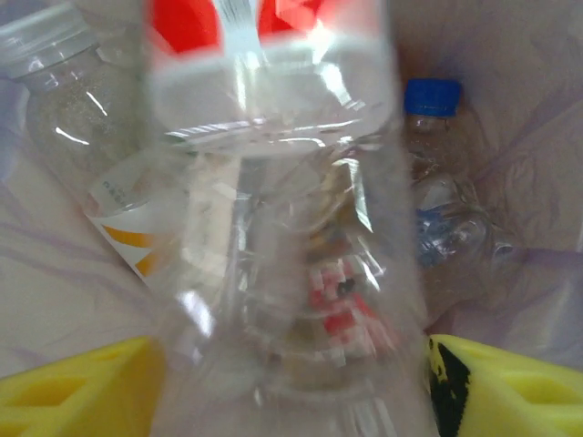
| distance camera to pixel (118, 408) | 7 cm |
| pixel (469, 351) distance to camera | 8 cm |
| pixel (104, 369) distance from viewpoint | 7 cm |
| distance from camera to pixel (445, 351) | 8 cm |
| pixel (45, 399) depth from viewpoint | 7 cm |
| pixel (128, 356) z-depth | 8 cm |
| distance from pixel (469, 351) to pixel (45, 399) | 9 cm |
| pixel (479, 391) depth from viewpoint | 7 cm |
